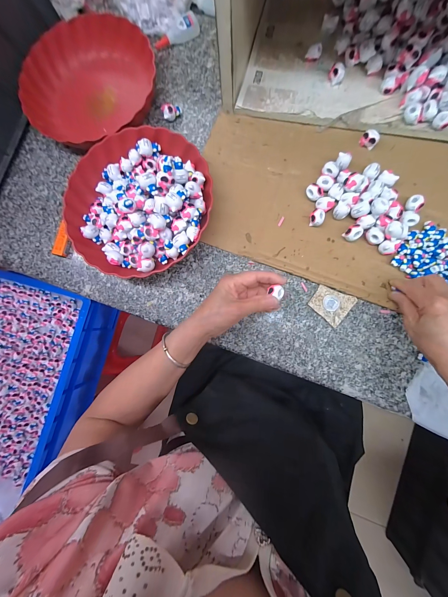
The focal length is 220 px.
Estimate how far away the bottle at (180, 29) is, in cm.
41.6
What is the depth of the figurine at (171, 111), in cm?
39.9
